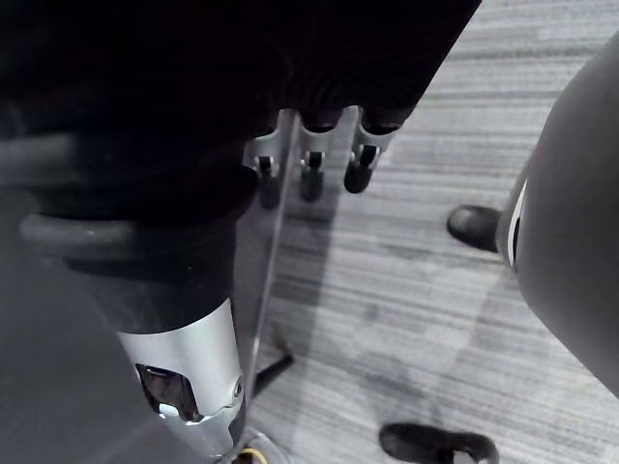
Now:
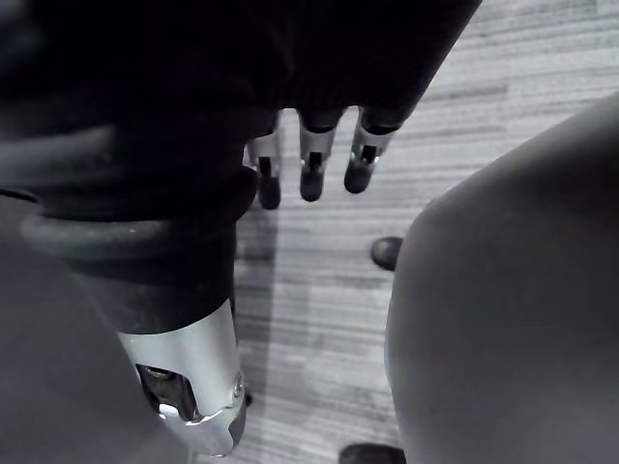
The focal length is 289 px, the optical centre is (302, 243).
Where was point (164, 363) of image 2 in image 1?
on the gripper
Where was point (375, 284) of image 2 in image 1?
[445, 259]
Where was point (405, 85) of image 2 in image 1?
on the gripper
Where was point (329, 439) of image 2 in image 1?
[370, 410]
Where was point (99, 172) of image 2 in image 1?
on the gripper
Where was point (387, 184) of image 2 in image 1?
[476, 149]
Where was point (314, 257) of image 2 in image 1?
[378, 224]
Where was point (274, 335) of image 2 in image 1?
[323, 301]
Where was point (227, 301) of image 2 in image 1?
on the gripper
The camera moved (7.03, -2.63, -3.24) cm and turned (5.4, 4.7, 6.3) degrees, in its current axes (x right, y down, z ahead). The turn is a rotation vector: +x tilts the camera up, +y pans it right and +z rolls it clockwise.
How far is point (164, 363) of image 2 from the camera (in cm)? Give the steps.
In image 1: it moves with the camera, so can't triangulate
Depth by eye ~ 6.2 cm
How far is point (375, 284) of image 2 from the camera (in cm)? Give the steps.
In image 1: (445, 259)
Lens distortion: small
Corrected for the turn = (445, 259) rotated by (-5.4, -4.7, -6.3) degrees = (420, 271)
Shift in x = 420 - 375 = 45 px
Pixels from centre = 420 - 302 = 118 px
Depth = (focal length * move right - pixels from centre * move ahead) / shift = (289 * 7.03 - 118 * (-3.24)) / 45 = (2031.67 - (-382.32)) / 45 = 2413.99 / 45 = 53.6 cm
